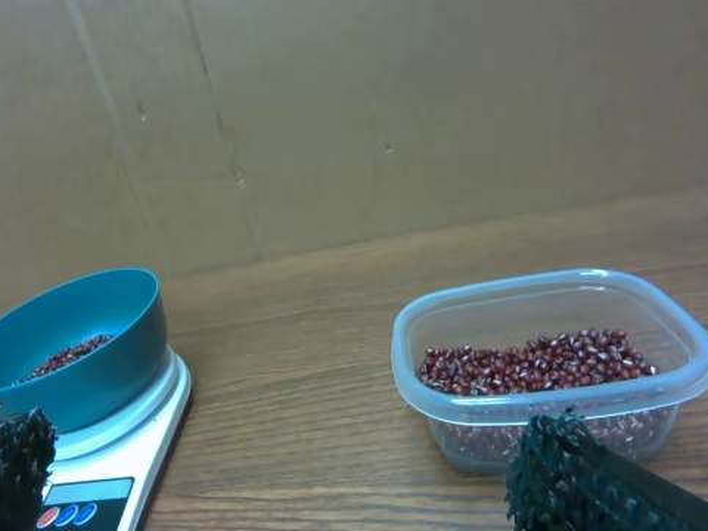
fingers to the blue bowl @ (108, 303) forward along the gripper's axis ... 13 in.
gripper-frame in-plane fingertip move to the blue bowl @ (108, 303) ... Left 7 in / down 6 in.
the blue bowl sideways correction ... Left 7 in.
